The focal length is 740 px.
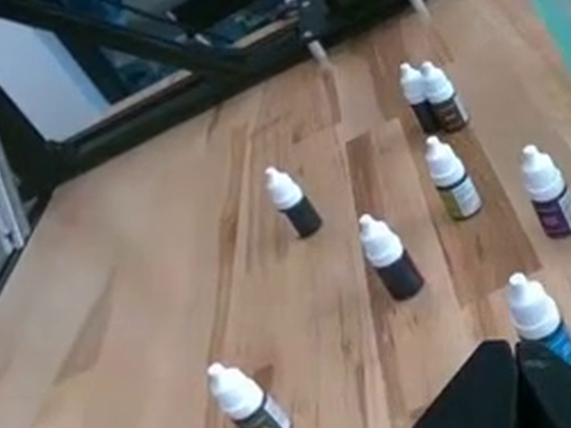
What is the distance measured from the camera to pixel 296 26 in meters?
0.765

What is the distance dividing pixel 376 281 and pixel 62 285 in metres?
0.309

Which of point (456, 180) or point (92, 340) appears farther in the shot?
point (92, 340)

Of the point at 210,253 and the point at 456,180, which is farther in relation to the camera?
the point at 210,253

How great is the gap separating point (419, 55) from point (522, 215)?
0.275m

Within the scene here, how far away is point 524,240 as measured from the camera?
14.07 inches

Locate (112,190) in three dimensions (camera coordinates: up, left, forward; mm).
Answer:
(21, 154, 738)

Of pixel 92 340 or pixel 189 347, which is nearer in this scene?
pixel 189 347

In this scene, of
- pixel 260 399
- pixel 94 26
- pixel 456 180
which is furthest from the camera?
pixel 94 26

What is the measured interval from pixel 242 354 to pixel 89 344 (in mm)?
146

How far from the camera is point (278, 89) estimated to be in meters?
0.724

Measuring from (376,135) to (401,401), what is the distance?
263mm

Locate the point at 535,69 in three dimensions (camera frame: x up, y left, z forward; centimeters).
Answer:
(10.1, -17.2, 49.1)

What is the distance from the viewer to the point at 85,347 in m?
0.517

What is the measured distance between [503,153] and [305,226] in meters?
0.132

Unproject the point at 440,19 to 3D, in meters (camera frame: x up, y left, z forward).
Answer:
(0.175, -0.140, 0.657)

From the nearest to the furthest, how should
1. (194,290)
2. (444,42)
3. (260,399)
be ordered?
1. (260,399)
2. (194,290)
3. (444,42)

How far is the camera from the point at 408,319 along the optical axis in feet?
1.180

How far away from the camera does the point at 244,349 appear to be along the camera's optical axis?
0.416m

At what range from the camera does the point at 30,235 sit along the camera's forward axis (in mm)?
757

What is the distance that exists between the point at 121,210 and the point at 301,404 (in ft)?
1.219

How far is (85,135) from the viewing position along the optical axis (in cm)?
85.6

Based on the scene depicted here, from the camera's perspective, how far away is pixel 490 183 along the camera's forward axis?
0.414m
